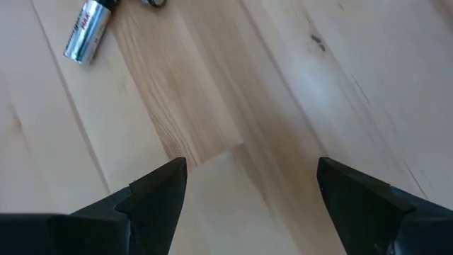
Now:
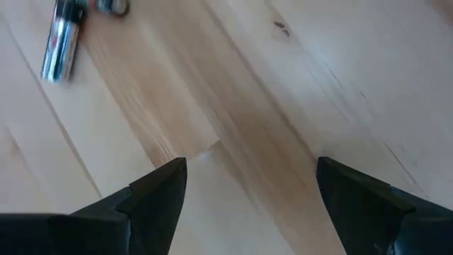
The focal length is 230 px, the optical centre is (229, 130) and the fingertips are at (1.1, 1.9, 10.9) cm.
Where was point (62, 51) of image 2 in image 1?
[90, 32]
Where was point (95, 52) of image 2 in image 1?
[123, 38]
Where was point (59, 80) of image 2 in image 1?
[81, 61]
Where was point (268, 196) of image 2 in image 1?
[285, 202]
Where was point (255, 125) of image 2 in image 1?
[280, 131]
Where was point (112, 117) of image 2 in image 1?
[131, 107]
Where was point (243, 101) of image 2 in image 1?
[271, 108]
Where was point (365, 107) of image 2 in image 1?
[388, 123]
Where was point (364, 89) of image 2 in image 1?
[389, 106]
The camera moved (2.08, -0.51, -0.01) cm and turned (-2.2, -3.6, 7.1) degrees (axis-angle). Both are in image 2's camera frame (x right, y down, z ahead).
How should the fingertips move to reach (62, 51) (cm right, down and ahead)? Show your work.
In image 1: (90, 32)
Lens distortion: small
Without the rotation = (90, 32) rotated by (2.2, 3.6, -7.1) degrees = (96, 42)
Parallax in x = 96 - 62 = 34 px
Pixels from centre = 96 - 229 = -133 px
Depth = (focal length · move right - pixels from centre · move ahead) / parallax = (230 · 2.08 - (-133) · (-0.01)) / 34 = (478.4 - 1.33) / 34 = 477.07 / 34 = 14.0 cm
Right of the camera ≈ -10.3 cm
Down from the camera ≈ -4.9 cm
Offset = (right, down, depth) - fingertips = (-10.3, -4.9, 14.0) - (1.1, 1.9, 10.9) = (-11.4, -6.8, 3.1) cm
Between the fingers? no
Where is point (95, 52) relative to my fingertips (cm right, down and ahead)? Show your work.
In image 1: (123, 38)
Lens distortion: small
Without the rotation = (123, 38) rotated by (2.2, 3.6, -7.1) degrees = (128, 43)
Parallax in x = 128 - 95 = 33 px
Pixels from centre = 128 - 229 = -101 px
Depth = (focal length · move right - pixels from centre · move ahead) / parallax = (230 · 2.08 - (-101) · (-0.01)) / 33 = (478.4 - 1.01) / 33 = 477.39 / 33 = 14.5 cm
Right of the camera ≈ -8.6 cm
Down from the camera ≈ -5.0 cm
Offset = (right, down, depth) - fingertips = (-8.6, -5.0, 14.5) - (1.1, 1.9, 10.9) = (-9.7, -6.9, 3.6) cm
Between the fingers? no
